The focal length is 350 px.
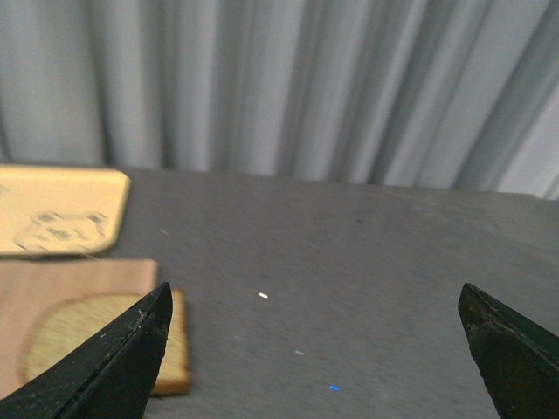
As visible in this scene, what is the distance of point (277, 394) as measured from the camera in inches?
13.92

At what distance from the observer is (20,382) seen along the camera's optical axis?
1.008 feet

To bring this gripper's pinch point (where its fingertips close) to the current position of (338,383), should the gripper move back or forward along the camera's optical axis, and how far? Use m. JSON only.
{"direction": "forward", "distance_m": 0.275}

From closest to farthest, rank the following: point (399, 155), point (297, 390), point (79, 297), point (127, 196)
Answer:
point (297, 390), point (79, 297), point (127, 196), point (399, 155)

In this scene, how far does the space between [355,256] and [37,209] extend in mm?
504

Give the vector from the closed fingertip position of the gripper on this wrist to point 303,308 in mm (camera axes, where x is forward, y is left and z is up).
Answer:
(357, -23, -102)

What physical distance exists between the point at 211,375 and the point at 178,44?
1.781 ft

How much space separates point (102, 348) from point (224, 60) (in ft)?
2.109

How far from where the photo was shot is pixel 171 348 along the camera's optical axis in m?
0.345

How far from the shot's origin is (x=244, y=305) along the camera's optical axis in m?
0.445

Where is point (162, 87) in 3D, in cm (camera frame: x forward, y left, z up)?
(64.2, 21.7, 23.4)

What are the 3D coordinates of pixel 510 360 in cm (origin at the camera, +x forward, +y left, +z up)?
(8.0, -5.3, -3.4)

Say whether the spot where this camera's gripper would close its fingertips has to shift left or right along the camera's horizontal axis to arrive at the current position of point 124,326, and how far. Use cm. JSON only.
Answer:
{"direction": "left", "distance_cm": 4.3}

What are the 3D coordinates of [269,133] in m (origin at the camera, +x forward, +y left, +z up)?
(0.714, 0.022, 0.165)

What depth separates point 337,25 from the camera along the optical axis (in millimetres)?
635

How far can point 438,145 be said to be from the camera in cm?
79.9

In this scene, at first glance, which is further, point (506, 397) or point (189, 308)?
point (189, 308)

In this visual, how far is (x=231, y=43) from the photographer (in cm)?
62.5

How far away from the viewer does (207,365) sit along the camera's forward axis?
0.367 metres

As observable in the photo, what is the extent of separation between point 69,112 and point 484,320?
699mm

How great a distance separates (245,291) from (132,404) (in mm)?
390

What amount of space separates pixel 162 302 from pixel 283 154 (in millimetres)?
687

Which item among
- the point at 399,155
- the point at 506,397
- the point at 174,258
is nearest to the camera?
the point at 506,397

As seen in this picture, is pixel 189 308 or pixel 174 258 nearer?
pixel 189 308

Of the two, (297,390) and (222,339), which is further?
(222,339)

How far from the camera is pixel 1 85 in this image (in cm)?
57.5

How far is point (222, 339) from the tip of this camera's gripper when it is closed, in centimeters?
32.9
